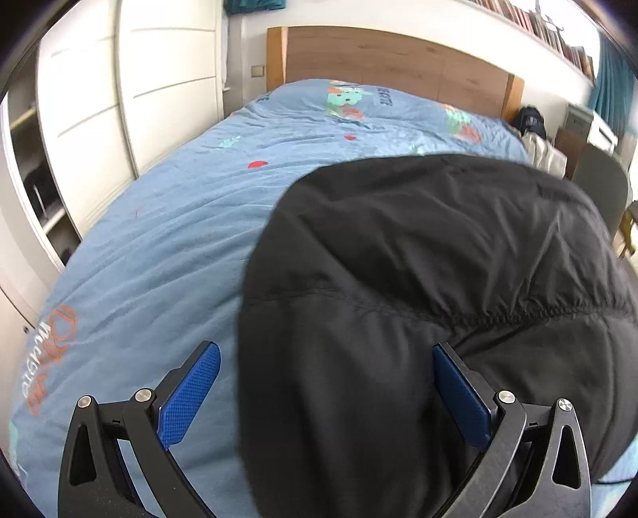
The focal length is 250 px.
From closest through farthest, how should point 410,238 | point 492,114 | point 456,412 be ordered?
1. point 456,412
2. point 410,238
3. point 492,114

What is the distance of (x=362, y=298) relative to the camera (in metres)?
0.122

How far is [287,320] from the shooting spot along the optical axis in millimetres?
118

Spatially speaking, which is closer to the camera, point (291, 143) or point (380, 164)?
point (380, 164)

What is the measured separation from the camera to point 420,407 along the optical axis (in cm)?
9.0

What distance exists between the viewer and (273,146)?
1.776 ft

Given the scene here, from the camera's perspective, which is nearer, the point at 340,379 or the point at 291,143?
the point at 340,379

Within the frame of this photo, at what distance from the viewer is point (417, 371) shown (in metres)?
0.099

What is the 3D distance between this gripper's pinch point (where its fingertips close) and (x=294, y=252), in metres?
0.051

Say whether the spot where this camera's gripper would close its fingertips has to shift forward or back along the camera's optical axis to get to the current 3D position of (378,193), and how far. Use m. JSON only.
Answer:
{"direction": "forward", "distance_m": 0.044}

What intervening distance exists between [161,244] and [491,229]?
0.363m

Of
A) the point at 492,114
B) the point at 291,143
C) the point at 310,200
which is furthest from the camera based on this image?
the point at 492,114

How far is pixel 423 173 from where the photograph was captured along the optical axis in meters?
0.183

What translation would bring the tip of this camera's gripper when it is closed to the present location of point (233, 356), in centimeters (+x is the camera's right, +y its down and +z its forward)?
(-7.8, 4.0, 6.4)

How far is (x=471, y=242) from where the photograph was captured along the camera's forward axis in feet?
0.400

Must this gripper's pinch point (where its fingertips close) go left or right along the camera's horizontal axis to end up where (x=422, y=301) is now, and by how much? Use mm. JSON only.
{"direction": "right", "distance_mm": 49}

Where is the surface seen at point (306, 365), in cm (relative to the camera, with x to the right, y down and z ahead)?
(-0.7, 4.1, 10.1)

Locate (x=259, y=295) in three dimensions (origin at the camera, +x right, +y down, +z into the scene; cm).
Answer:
(-3.6, 1.4, 13.4)

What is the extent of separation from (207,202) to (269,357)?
0.329 meters

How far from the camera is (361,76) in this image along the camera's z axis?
102.0 cm

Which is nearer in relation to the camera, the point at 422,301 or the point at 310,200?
the point at 422,301

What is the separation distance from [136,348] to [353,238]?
23.3 cm

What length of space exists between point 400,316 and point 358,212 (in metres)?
0.074

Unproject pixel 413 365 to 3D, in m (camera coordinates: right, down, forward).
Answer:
(0.041, 0.043, 0.101)

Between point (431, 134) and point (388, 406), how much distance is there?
0.954 m

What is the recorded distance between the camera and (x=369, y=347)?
0.345ft

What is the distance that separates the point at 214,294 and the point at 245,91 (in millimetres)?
1550
